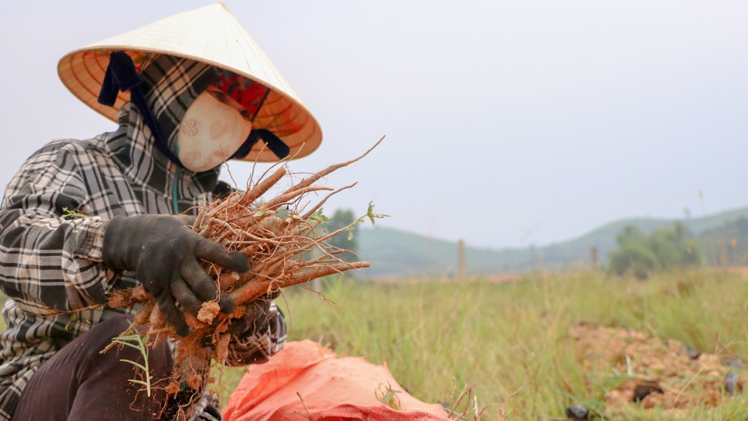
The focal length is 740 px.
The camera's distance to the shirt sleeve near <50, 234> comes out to 101 cm.
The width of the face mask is 13 cm.
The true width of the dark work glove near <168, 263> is 10 cm.
